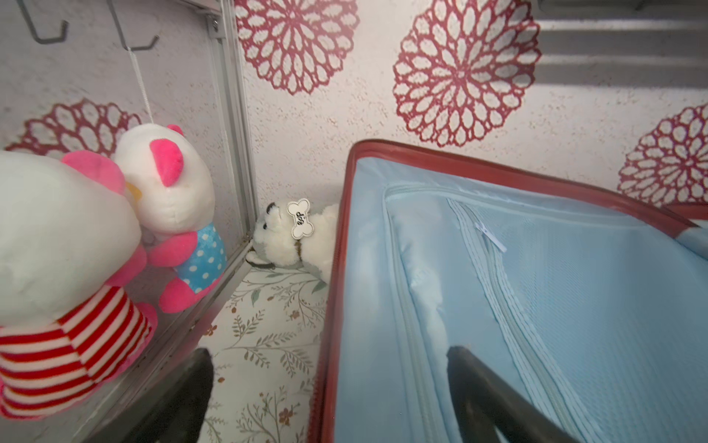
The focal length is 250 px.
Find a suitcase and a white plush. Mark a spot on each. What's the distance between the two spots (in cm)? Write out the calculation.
Suitcase: pixel (522, 266), depth ≈ 17.4 cm
White plush: pixel (70, 229), depth ≈ 15.9 cm
Difference across the image ≈ 30.4 cm
Depth difference = 17.4 − 15.9 = 1.5 cm
Distance = √(difference across the image² + depth difference²) = √(30.4² + 1.5²) = 30.4 cm
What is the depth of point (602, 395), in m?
0.120
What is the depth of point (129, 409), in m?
0.066
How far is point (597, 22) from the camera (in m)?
0.322
